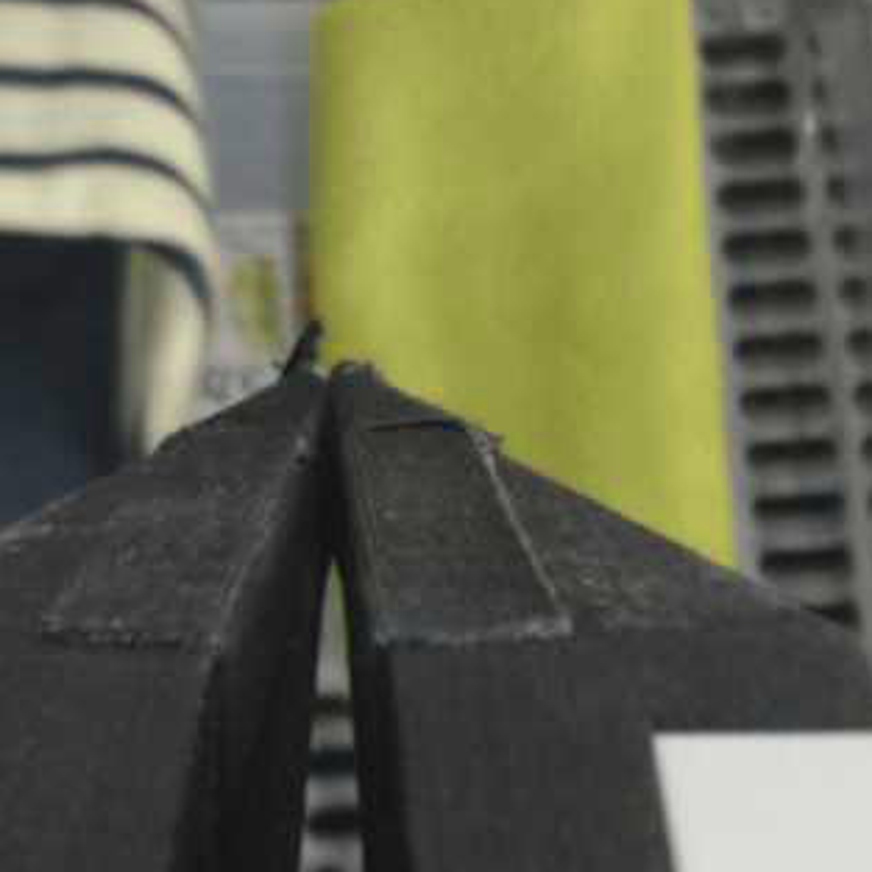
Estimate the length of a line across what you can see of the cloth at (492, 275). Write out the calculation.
Real size ≈ 8.2 cm
Endpoints: (306, 291), (714, 258)
Size in the image = √((714 - 306)² + (291 - 258)²) = 409 px
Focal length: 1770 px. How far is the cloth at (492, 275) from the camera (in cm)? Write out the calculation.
Depth = focal length · real size / size in the image = 1770 · 8.2 / 409 = 35.5 cm
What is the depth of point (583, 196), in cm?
35.2
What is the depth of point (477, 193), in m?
0.35
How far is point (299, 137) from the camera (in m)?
0.39
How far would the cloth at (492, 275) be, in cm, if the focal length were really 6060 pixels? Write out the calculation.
Depth = focal length · real size / size in the image = 6060 · 8.2 / 409 = 121.5 cm
